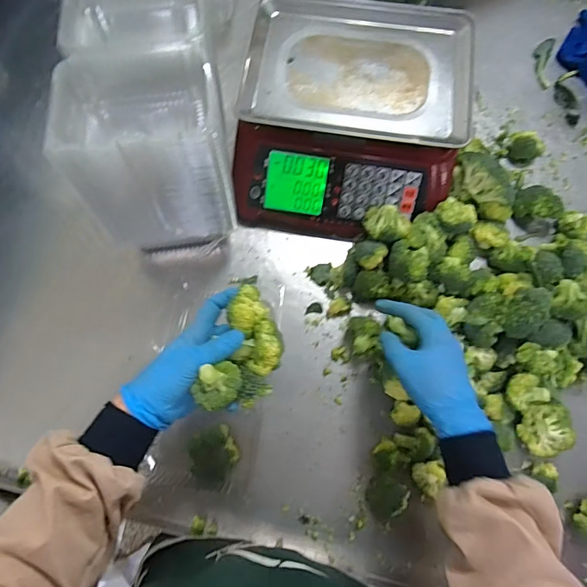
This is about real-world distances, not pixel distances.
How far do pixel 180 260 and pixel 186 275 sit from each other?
0.092ft

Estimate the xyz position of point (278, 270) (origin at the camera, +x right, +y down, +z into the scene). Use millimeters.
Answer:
(-23, -35, 649)

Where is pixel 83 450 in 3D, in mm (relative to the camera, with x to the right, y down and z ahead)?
(-188, 141, 382)

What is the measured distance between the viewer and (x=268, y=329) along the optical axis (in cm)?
42.5

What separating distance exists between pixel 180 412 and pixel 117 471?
2.91 inches

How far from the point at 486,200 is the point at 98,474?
602mm

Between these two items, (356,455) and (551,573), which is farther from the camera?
(356,455)

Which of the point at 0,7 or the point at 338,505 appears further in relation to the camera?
the point at 0,7

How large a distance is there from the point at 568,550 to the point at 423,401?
32.7 cm

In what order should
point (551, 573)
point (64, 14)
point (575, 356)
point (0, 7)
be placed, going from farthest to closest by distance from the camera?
point (0, 7) > point (575, 356) > point (64, 14) > point (551, 573)

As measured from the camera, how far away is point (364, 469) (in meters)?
0.581

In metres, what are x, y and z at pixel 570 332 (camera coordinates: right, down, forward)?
(0.366, 0.051, 0.579)

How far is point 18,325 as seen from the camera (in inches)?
25.34

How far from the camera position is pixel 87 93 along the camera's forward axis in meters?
0.498

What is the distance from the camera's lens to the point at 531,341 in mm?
573

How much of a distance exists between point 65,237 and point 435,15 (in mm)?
661

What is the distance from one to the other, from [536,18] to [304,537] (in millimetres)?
956

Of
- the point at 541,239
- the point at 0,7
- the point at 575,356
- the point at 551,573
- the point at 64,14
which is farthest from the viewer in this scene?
the point at 0,7

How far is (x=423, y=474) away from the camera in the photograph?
554 mm

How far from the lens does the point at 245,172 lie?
0.630 meters

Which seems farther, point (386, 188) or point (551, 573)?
point (386, 188)

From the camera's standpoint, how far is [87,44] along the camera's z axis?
20.29 inches

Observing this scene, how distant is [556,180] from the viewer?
2.321 feet
